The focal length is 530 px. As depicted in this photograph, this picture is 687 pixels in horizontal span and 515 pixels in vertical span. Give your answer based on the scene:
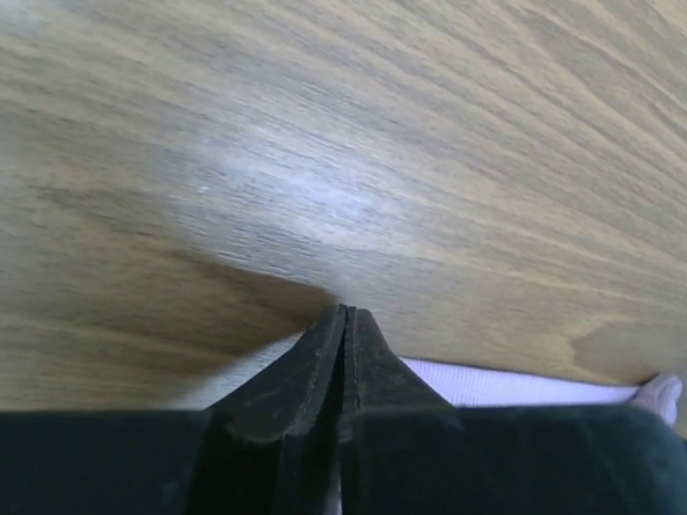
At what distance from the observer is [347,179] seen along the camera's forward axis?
0.482 feet

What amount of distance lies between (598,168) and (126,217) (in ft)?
0.528

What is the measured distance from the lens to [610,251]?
20.7 centimetres

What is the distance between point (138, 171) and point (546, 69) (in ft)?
0.421

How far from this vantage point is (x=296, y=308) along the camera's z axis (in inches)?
5.90

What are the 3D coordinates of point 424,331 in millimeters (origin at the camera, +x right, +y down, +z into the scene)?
(27, 24, 173)

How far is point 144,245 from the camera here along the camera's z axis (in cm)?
12.8

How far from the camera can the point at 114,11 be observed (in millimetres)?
113

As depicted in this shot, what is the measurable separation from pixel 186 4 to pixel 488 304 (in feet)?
0.425

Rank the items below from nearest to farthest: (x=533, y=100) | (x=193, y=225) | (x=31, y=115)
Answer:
(x=31, y=115) < (x=193, y=225) < (x=533, y=100)

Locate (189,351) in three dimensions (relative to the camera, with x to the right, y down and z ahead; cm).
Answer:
(-4.0, 2.4, 13.9)

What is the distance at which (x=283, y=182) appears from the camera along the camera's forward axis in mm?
139

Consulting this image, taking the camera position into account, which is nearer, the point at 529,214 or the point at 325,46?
the point at 325,46

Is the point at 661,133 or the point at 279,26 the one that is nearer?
the point at 279,26

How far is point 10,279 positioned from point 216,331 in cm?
4.8

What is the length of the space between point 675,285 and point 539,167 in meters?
0.111

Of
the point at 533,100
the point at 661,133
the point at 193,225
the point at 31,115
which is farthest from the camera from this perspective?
the point at 661,133

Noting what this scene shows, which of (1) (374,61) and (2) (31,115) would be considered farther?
(1) (374,61)

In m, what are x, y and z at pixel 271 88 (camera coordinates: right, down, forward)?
(-0.018, -0.041, 0.131)

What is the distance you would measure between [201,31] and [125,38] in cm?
1.6

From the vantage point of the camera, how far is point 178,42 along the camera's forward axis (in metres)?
0.120

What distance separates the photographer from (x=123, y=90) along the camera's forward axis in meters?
0.117

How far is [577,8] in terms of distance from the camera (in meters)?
0.168
